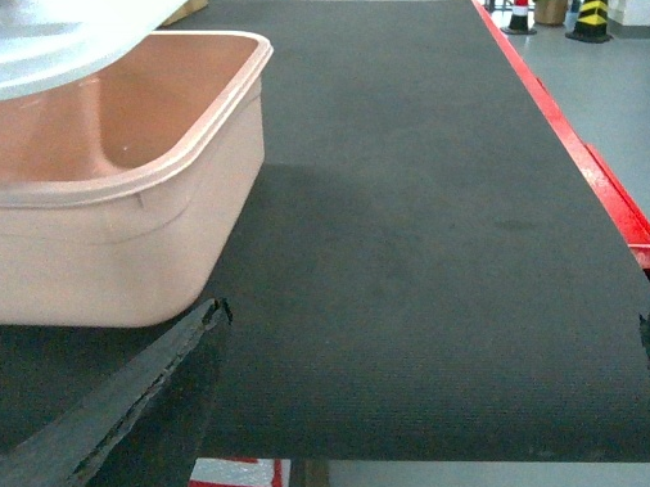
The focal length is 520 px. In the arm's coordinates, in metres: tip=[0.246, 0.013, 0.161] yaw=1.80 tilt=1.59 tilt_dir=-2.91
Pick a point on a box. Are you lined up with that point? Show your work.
Box: at (108, 239)
Spot straight below the gripper: below the picture
Offset right in the picture ≈ -0.179 m
Offset up in the picture ≈ 0.179 m
Picture right, in the arm's axes = (cos(yaw), sin(yaw)) = (cos(1.80), sin(1.80)) = (-0.227, 0.974)
Picture up, in the arm's axes = (-sin(yaw), cos(yaw)) = (-0.974, -0.227)
Move = offset right * picture right + offset up * picture up = -0.179 * (-0.227, 0.974) + 0.179 * (-0.974, -0.227) = (-0.134, -0.215) m
Target = tip + move = (0.246, 0.013) + (-0.134, -0.215) = (0.112, -0.202) m
Distance to move = sqrt((-0.134)^2 + (-0.215)^2) = 0.253 m
Lined up (within 0.02 m)? 0.253 >= 0.02, so no
